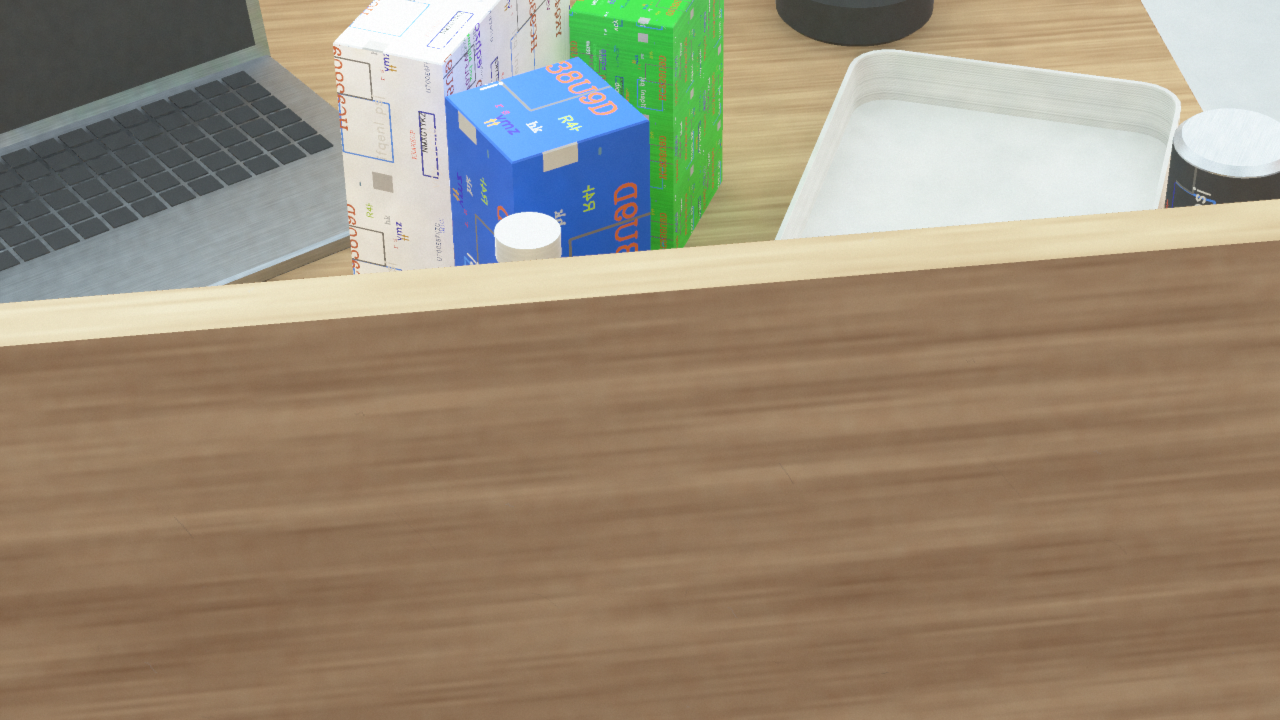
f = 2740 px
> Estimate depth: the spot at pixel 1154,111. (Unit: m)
1.67 meters
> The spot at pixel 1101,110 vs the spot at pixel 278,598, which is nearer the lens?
the spot at pixel 278,598
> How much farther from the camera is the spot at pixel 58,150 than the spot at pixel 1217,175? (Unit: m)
0.23 meters
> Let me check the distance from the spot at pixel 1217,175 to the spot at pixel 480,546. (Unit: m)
0.75 meters
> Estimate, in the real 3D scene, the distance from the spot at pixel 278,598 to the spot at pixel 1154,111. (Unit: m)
1.00 meters
